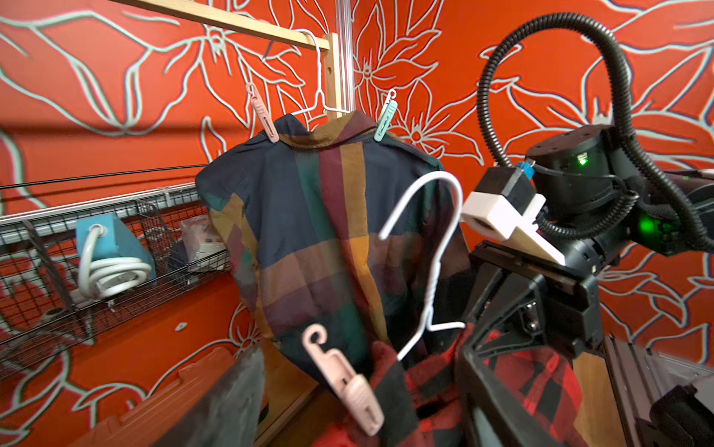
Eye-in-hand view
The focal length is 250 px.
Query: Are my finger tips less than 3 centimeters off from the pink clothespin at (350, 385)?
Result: nope
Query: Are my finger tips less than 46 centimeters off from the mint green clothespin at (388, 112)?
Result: yep
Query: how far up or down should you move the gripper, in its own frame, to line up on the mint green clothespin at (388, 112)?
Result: up 4.8 centimeters
